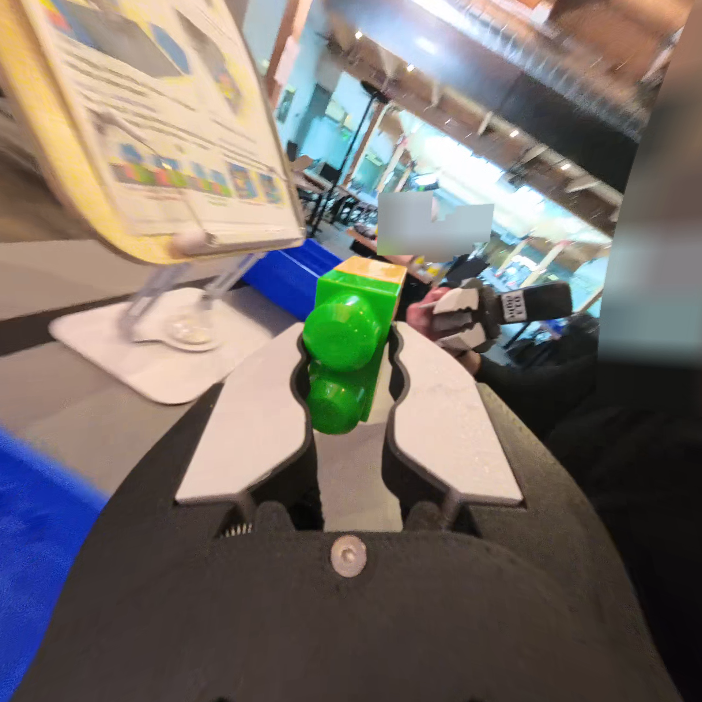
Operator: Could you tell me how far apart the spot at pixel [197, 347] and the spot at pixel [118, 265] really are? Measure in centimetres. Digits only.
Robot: 21.1
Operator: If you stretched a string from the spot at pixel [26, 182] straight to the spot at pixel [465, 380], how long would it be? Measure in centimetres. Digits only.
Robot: 299.1
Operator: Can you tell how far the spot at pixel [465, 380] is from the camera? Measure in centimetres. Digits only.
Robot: 9.3
